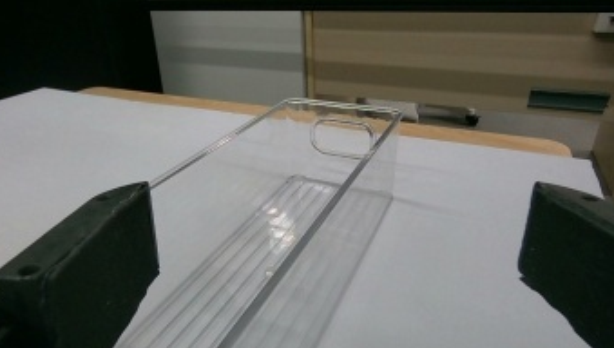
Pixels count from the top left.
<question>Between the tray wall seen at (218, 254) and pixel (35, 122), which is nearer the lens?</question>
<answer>tray wall seen at (218, 254)</answer>
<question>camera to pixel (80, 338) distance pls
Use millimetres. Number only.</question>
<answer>63</answer>
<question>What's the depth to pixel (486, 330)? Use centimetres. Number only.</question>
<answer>20.2</answer>
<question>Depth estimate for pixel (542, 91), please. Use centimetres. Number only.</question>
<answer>129.0</answer>
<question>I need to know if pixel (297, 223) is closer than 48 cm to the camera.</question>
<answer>Yep</answer>
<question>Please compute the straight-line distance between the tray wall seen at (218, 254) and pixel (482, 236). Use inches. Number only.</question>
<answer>7.1</answer>
